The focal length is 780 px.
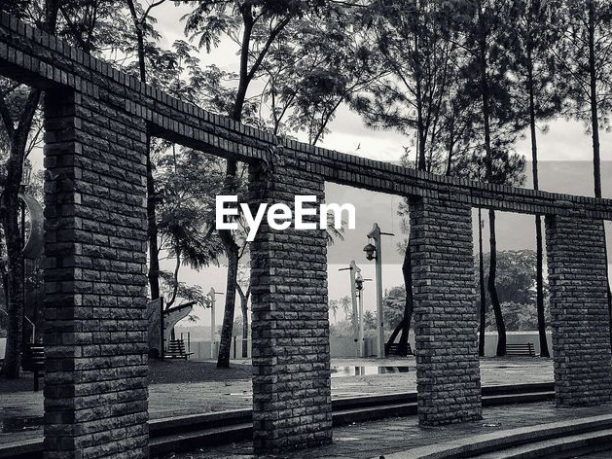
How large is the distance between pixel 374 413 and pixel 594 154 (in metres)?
16.9

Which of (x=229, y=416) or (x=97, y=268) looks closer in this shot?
(x=97, y=268)

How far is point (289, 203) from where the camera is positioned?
312 inches

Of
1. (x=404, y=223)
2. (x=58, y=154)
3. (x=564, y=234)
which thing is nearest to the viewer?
(x=58, y=154)

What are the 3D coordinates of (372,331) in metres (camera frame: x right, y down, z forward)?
(3.23, 4.88, 37.70)

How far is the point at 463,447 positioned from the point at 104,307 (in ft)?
12.6

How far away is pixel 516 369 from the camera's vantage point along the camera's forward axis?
1985 centimetres

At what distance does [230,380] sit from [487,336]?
1856 centimetres

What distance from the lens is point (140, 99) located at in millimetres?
6268

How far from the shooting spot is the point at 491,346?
1242 inches

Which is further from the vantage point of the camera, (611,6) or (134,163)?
(611,6)

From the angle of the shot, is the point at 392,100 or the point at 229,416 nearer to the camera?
the point at 229,416

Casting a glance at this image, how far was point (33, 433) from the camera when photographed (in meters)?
7.62

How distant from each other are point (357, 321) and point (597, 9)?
16.3 m

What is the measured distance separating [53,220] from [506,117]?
71.0 ft

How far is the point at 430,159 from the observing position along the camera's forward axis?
25440 mm

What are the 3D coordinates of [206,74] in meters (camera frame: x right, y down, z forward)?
(-2.58, -4.10, 20.83)

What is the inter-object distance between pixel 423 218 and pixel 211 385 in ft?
24.1

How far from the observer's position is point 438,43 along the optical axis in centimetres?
2427

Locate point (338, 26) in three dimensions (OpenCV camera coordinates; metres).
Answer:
(0.77, -4.77, 18.30)

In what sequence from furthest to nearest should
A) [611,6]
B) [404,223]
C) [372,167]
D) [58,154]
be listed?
[404,223] → [611,6] → [372,167] → [58,154]

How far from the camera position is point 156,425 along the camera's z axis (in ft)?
26.8

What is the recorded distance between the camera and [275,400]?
25.2 feet
